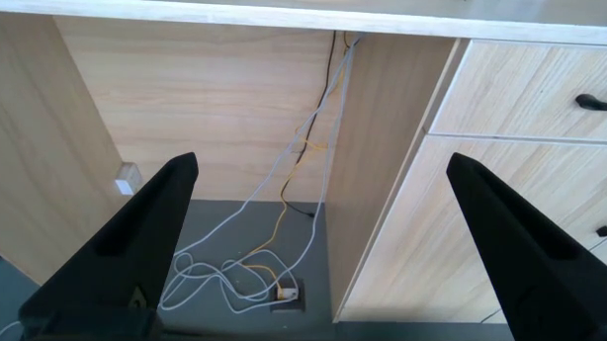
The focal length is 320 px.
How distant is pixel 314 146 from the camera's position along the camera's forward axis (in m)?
1.095

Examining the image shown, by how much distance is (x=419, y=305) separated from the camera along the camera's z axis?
0.864 meters

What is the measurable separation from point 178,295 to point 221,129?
55.3cm

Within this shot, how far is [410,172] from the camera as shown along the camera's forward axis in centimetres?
47.3

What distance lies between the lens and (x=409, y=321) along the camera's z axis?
3.145 feet

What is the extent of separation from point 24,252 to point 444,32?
3.065 ft

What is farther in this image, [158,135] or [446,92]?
[158,135]

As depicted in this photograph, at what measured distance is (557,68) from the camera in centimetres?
34.9

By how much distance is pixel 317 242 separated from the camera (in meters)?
1.208

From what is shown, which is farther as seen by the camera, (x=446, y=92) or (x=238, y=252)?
(x=238, y=252)

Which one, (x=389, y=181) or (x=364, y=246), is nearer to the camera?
(x=389, y=181)

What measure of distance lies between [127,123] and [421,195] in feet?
3.001

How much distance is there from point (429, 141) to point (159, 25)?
720mm

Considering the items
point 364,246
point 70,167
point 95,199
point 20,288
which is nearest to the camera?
point 364,246

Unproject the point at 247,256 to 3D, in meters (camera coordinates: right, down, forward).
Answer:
(-0.192, 0.301, 1.165)

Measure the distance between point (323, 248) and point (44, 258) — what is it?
80.4 cm

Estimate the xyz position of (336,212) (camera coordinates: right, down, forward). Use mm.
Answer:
(104, 129, 1030)

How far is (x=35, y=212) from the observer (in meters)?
0.774

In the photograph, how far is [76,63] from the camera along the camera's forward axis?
895 millimetres

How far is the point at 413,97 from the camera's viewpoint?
0.456m

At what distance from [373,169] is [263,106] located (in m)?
0.464

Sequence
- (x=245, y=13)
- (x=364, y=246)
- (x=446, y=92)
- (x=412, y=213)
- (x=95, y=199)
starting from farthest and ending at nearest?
(x=95, y=199) → (x=364, y=246) → (x=412, y=213) → (x=446, y=92) → (x=245, y=13)

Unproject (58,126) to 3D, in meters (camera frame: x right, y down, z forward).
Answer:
(-0.609, -0.111, 0.838)
